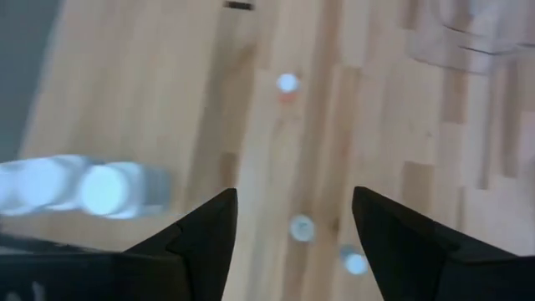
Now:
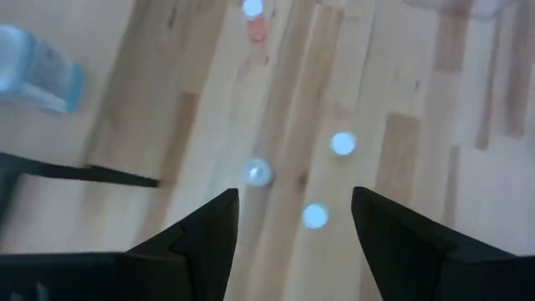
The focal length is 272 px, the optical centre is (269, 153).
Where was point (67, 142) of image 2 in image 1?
hidden
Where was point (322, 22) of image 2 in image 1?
[342, 82]
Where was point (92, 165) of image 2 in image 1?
hidden
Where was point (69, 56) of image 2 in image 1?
[152, 159]
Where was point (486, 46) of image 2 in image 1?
[484, 98]
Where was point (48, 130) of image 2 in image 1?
[143, 225]
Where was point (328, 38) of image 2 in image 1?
[348, 96]
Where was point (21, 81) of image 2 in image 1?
[141, 206]
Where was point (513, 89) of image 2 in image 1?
[507, 135]
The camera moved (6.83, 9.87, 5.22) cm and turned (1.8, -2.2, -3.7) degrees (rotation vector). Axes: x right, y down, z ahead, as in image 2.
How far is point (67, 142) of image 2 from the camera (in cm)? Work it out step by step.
Match in image 1: hidden, so can't triangulate
Depth by eye ~ 23.6 cm
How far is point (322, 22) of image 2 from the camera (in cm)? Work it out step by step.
Match in image 1: (342, 82)
Lens distortion: small
Corrected for the turn = (342, 82) rotated by (-1.8, 2.2, 3.7) degrees = (357, 95)
Parallax in y = 95 - 22 = 73 px
Pixels from centre = 95 - 153 = -58 px
Depth = (focal length * move down - pixels from centre * move ahead) / parallax = (272 * 9.87 - (-58) * 5.22) / 73 = (2684.64 - (-302.76)) / 73 = 2987.4 / 73 = 40.9 cm
